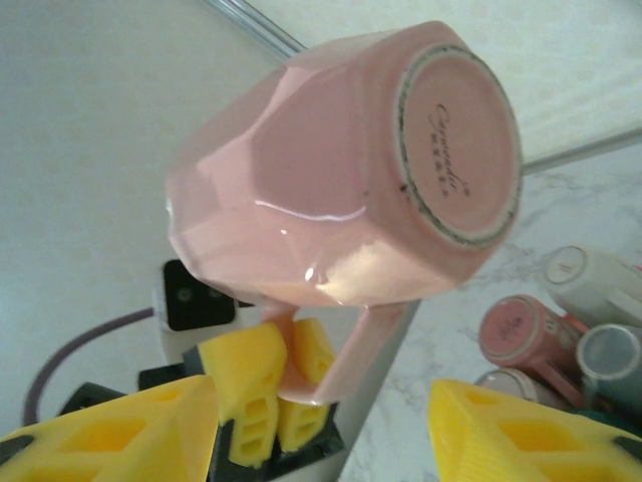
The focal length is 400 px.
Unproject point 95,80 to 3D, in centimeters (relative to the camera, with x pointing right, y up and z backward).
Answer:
(-38.5, 27.9, -66.8)

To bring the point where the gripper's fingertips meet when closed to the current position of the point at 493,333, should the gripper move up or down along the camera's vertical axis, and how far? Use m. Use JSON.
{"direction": "down", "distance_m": 0.066}

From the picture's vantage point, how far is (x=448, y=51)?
0.288ft

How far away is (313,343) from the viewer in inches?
6.21

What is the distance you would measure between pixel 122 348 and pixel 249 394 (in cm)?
60.2

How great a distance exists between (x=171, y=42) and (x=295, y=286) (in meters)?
0.76

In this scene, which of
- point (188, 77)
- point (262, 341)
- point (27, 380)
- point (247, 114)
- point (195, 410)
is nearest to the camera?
point (195, 410)

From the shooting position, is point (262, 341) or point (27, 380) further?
point (27, 380)

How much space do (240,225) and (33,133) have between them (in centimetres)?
70.8

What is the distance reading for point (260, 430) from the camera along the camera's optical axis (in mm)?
157

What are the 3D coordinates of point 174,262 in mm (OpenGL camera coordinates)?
(-84, -10, -224)

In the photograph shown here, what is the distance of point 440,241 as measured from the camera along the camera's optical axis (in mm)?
83

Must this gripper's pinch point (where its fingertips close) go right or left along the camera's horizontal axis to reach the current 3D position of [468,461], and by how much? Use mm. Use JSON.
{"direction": "right", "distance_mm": 26}

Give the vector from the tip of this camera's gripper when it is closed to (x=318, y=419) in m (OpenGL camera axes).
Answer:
(-0.002, -0.042, -0.083)

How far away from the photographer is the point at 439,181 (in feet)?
0.28

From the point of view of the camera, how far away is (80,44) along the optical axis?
663 millimetres

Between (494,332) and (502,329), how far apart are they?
0.01 meters

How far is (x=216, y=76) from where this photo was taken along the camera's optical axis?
2.431ft

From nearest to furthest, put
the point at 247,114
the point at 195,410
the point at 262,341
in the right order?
the point at 195,410 → the point at 247,114 → the point at 262,341

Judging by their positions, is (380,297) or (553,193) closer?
(380,297)

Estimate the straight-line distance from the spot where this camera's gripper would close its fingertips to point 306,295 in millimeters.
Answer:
30

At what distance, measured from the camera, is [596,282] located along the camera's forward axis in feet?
1.28

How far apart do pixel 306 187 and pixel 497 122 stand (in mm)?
52

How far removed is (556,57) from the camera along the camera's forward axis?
0.55m

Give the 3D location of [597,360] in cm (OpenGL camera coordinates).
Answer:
(24.5, -10.3, -34.6)

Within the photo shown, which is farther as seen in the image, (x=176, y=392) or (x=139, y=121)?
(x=139, y=121)

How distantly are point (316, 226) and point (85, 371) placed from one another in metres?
0.69
